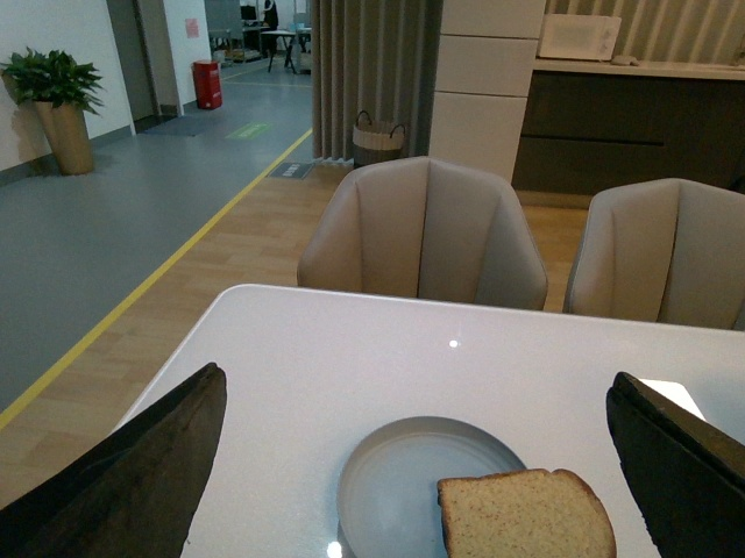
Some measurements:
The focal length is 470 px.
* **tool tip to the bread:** 38.2 centimetres
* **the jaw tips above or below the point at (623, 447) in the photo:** above
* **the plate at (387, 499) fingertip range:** 40.5 centimetres
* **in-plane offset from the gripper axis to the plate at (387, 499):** 0.6 centimetres to the right, 34.4 centimetres down
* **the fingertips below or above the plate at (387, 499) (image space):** above
